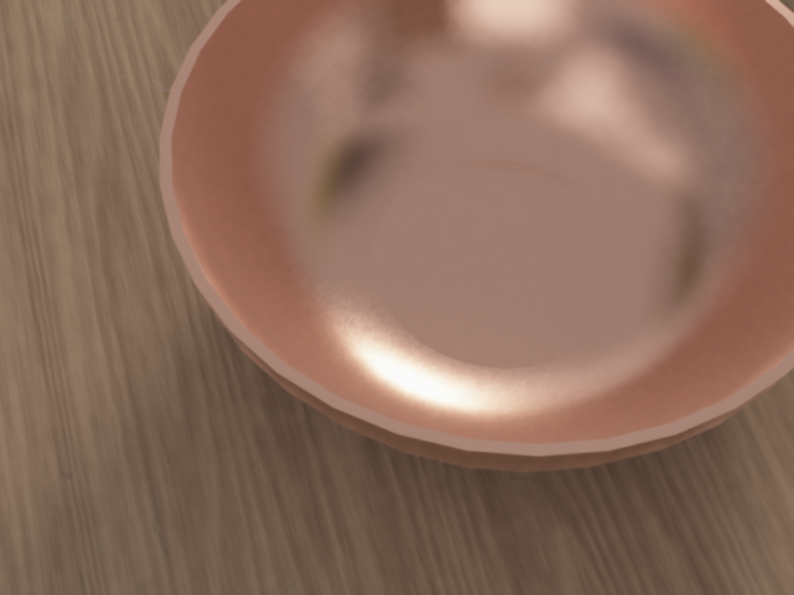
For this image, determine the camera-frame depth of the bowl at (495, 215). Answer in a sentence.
The distance between the camera and the bowl at (495, 215) comes out to 41.3 cm.
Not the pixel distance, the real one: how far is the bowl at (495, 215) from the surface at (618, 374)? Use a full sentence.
A straight line from the bowl at (495, 215) to the surface at (618, 374) would be 6.3 cm long.
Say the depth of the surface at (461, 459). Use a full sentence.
The distance between the lens and the surface at (461, 459) is 31.9 cm.
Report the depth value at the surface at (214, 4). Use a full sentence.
The z-distance from the camera to the surface at (214, 4) is 46.4 cm.
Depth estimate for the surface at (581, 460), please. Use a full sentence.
The surface at (581, 460) has a depth from the camera of 31.8 cm.
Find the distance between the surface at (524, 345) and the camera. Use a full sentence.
In camera coordinates, the surface at (524, 345) has a depth of 38.9 cm.
